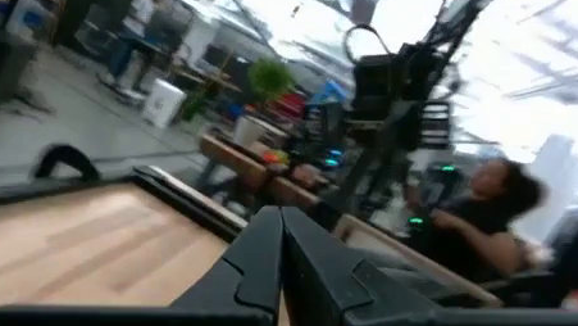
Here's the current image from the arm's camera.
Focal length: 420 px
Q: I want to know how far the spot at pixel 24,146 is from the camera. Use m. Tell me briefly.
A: I'd say 2.84 m.
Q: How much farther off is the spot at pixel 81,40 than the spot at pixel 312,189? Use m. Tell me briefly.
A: Depth difference is 3.81 m.
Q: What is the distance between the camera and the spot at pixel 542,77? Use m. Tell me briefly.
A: Looks like 4.81 m.
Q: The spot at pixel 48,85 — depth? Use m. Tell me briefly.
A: I'd say 4.71 m.
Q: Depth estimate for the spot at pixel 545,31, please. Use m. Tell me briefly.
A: Somewhere near 4.17 m.
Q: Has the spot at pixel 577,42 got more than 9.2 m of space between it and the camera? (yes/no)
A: no
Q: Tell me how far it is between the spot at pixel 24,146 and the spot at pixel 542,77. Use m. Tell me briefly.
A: I'd say 5.16 m.
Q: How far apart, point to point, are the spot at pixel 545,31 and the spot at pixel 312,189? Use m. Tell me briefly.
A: My estimate is 3.50 m.
